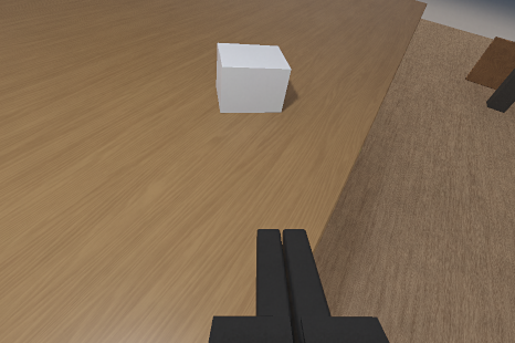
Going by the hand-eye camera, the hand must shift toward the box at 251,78 up.
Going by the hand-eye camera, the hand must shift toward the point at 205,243 down.
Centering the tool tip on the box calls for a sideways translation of 1.9cm left.
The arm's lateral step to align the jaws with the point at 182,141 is 9.9cm left.
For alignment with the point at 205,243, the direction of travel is left.
